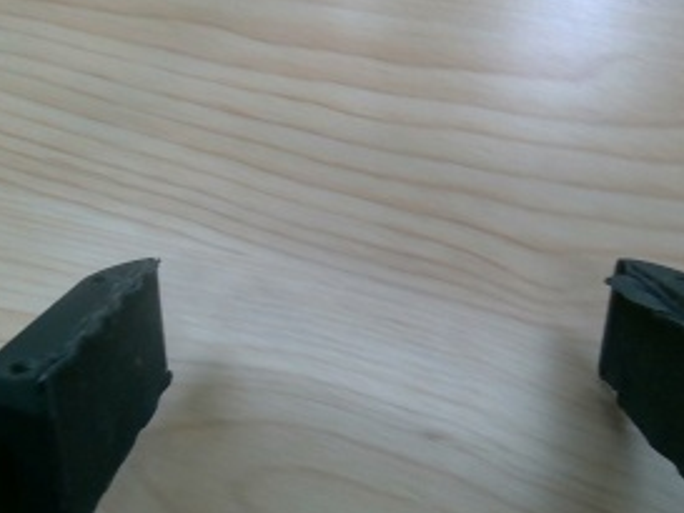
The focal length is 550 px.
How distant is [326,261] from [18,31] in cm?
12.7

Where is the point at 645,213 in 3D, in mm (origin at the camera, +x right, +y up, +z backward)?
(67, 9, -121)

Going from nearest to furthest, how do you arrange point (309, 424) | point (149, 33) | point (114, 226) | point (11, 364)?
point (11, 364)
point (309, 424)
point (114, 226)
point (149, 33)

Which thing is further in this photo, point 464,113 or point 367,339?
point 464,113

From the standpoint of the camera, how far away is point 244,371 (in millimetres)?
108

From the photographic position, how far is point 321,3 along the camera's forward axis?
16.1 centimetres

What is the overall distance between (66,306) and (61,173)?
7.7 cm

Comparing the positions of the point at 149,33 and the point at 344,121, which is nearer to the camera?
the point at 344,121

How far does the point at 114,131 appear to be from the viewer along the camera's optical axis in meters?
0.14

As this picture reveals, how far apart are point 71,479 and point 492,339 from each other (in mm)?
77

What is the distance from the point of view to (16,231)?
0.13 metres

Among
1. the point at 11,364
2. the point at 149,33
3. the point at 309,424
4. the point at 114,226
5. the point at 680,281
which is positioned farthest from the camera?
the point at 149,33

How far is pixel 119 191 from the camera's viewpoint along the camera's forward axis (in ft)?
0.43

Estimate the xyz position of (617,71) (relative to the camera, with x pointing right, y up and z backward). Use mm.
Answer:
(72, 48, -142)

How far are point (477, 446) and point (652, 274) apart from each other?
1.67 inches

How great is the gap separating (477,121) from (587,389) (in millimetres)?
69

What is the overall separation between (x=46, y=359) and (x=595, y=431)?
3.56 inches

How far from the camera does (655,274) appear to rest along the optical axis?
8.2 cm

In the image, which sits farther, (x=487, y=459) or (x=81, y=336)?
(x=487, y=459)

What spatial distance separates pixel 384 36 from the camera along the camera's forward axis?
6.02 inches

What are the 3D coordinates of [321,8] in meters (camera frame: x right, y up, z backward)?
(-0.006, 0.074, -0.161)

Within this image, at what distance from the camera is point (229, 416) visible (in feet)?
0.34

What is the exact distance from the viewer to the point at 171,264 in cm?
12.1
